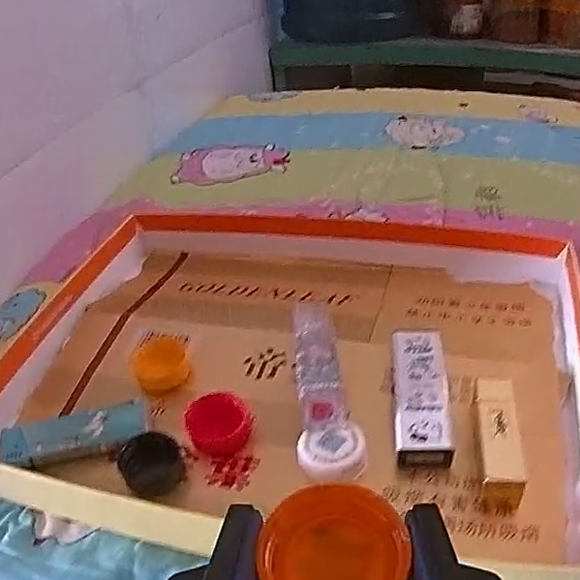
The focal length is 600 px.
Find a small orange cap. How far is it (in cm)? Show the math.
Position in the image: (162, 362)
Edges: (132, 376), (189, 357)
Apparent size = √((189 − 132)² + (376 − 357)²) = 60 px
Actual size ≈ 3.2 cm
Distance = focal length × actual size / apparent size = 600 × 3.2 / 60 = 32.0 cm
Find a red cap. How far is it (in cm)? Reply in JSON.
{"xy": [218, 423], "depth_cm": 28.1}
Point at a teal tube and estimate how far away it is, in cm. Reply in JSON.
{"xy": [73, 433], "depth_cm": 27.2}
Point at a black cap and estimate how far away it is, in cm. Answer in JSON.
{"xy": [150, 464], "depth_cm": 25.9}
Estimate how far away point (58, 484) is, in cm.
22.3
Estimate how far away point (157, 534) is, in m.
0.230
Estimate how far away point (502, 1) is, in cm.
93.2
